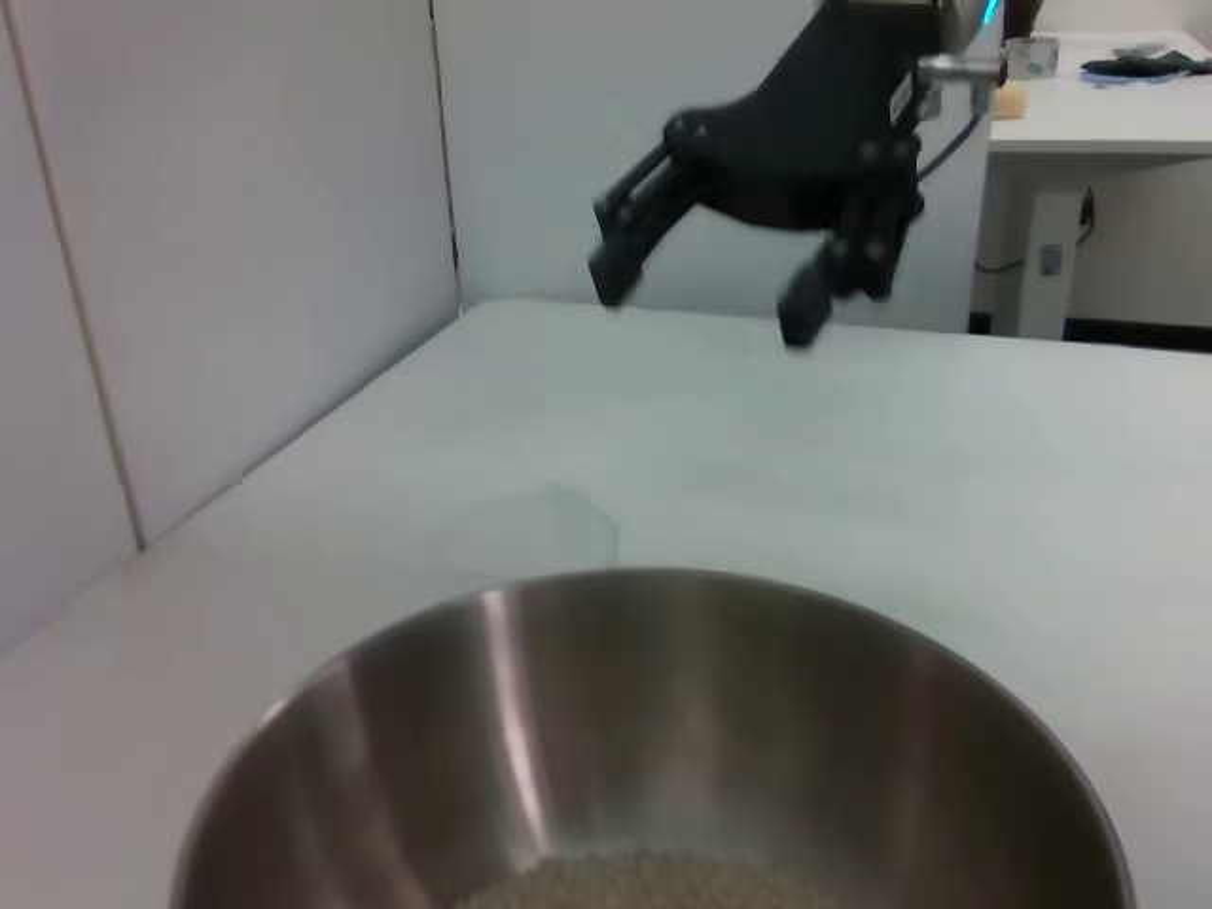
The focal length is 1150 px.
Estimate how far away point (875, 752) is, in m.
0.343
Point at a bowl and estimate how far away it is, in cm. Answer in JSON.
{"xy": [663, 720], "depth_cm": 37.7}
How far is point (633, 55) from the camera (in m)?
0.802
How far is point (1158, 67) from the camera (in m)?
1.834
